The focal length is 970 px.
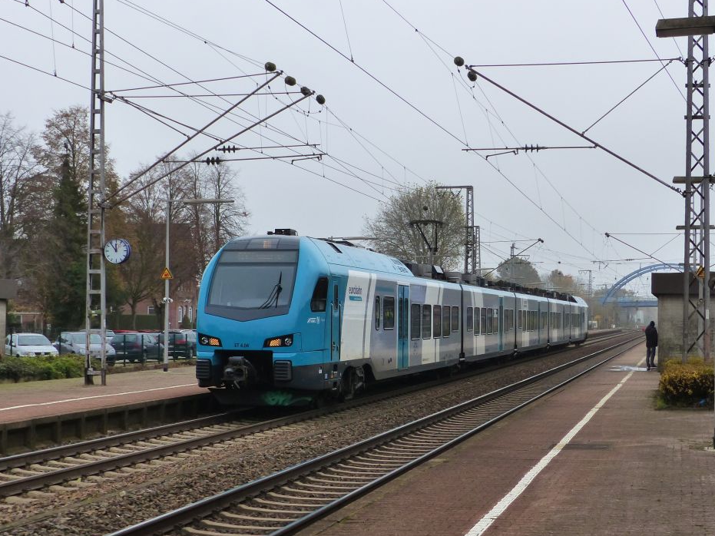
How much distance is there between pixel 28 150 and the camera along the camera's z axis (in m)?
54.8

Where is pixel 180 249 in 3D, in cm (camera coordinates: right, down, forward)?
(-1189, -121, 6532)

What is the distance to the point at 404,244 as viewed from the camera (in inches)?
2491

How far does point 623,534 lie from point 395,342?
14.4 metres

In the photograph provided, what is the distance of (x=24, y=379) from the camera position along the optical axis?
84.1ft

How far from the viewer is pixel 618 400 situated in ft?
69.7

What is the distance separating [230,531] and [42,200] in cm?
5044

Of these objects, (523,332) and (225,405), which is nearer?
(225,405)

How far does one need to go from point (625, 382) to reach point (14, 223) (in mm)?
39536

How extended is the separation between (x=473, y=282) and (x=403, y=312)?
35.6ft

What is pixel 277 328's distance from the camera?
1725cm

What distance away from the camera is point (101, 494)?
1039 cm

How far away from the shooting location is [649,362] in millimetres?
33146

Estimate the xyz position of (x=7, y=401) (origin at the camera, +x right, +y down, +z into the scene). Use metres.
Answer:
(-7.03, 2.67, 19.37)

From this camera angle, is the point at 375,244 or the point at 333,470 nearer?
the point at 333,470

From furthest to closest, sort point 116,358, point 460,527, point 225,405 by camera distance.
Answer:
1. point 116,358
2. point 225,405
3. point 460,527

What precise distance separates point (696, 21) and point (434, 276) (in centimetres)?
1452

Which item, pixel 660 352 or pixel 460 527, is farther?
pixel 660 352

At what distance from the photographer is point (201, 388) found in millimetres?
22962

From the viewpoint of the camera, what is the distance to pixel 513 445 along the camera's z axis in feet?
45.3

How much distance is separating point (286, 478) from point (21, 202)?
4798 cm

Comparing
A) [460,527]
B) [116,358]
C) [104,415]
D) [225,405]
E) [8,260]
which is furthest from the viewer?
[8,260]

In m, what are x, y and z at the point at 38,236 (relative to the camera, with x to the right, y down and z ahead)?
(-18.56, -1.85, 56.42)
